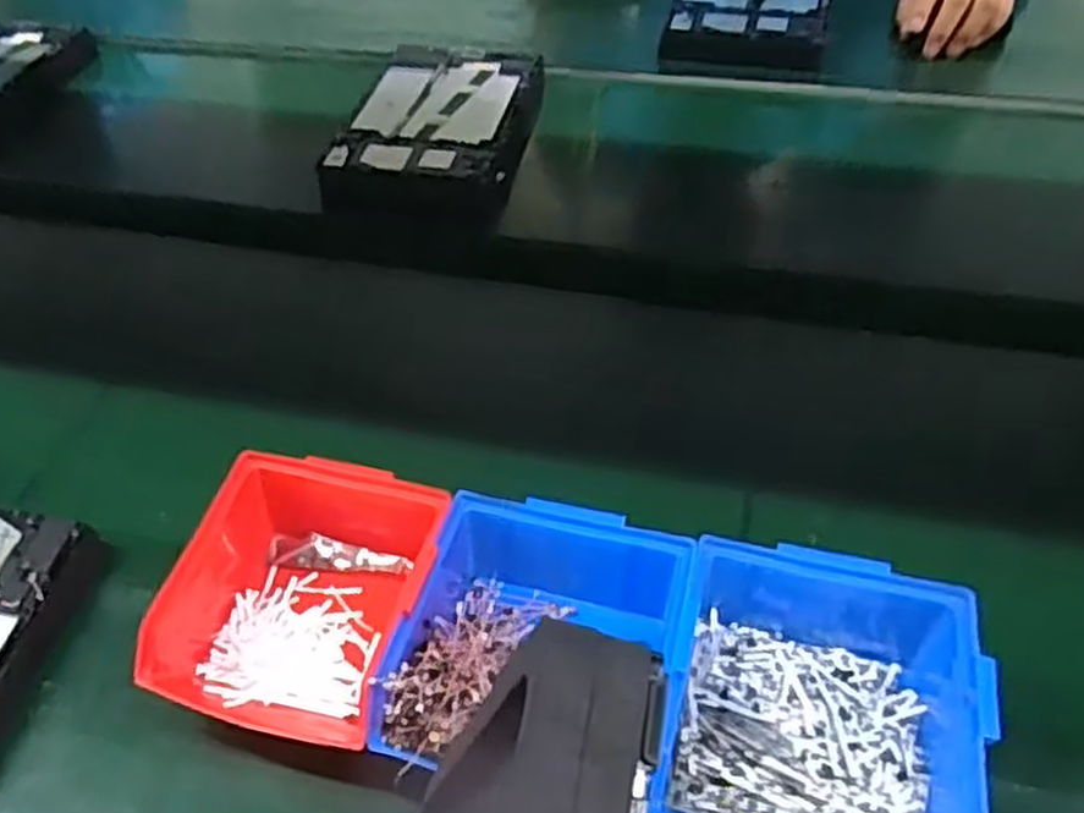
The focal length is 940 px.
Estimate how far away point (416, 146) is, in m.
0.841
